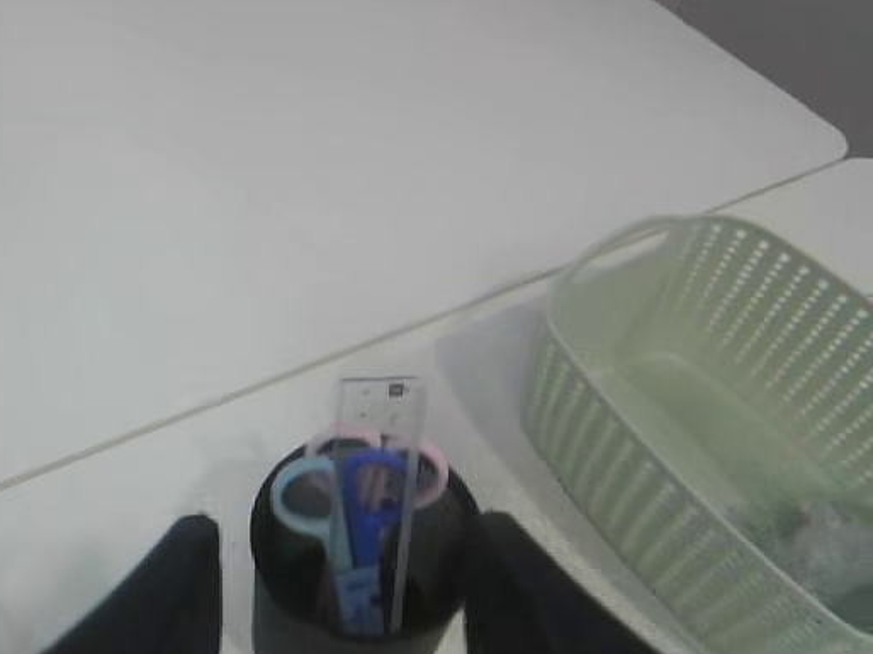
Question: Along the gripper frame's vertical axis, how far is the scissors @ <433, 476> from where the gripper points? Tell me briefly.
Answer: The gripper should go 7.5 centimeters down.

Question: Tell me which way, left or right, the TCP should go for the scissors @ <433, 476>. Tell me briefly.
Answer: Measured against the claw, the scissors @ <433, 476> lie right.

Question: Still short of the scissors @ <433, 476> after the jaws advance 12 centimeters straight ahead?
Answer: yes

